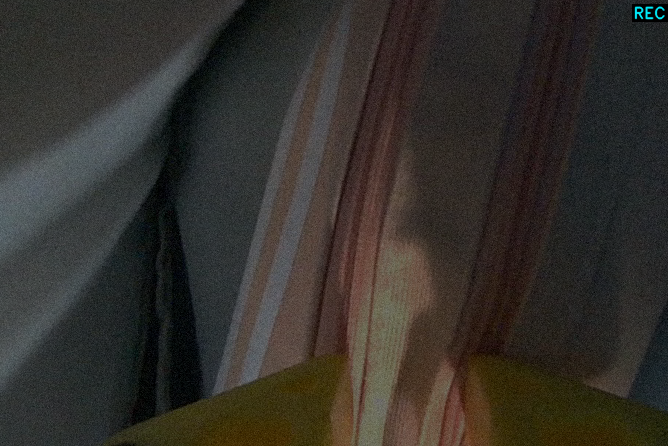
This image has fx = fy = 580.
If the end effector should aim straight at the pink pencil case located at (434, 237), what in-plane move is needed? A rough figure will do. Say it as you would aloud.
Right: four millimetres, up: twenty-five millimetres.
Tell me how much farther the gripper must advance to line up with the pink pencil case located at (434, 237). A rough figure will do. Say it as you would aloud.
Five millimetres.
